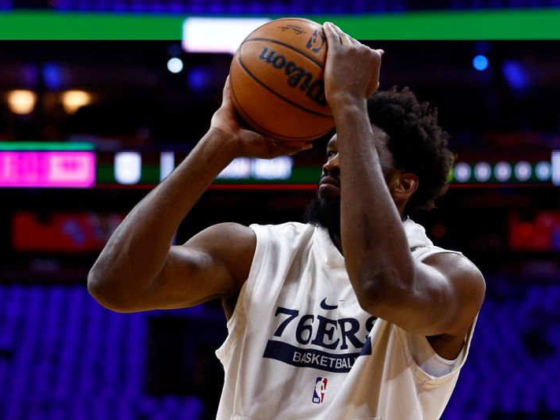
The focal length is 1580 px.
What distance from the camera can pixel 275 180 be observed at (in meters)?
14.1

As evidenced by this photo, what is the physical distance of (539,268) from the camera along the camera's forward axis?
17.5 m

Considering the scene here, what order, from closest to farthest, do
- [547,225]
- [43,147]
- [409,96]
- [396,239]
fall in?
[396,239], [409,96], [43,147], [547,225]

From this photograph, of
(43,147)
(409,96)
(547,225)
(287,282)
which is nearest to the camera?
(287,282)

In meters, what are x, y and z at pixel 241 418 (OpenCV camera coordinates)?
(-0.10, 0.53, 3.98)

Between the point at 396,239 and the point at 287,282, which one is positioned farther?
the point at 287,282

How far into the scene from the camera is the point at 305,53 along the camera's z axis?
13.3ft

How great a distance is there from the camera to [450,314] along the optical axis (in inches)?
152

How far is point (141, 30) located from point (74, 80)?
4.03 m

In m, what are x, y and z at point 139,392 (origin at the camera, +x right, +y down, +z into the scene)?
(-1.28, 1.67, 14.44)

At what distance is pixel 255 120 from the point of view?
420cm

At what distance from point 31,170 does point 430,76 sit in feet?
22.4

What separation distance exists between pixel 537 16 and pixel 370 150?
11.9 meters

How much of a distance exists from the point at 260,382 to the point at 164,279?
14.0 inches

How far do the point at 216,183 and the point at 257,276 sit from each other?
9854 millimetres

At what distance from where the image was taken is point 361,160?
3730mm

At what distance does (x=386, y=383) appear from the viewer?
3.93 metres

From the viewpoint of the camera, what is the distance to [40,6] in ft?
52.2

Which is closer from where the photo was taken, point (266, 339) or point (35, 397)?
point (266, 339)

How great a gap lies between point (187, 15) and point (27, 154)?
2.42m

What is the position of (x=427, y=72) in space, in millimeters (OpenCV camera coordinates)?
(1795, -1679, 19264)

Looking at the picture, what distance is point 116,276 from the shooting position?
3800mm

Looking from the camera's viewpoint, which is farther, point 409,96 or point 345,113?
point 409,96
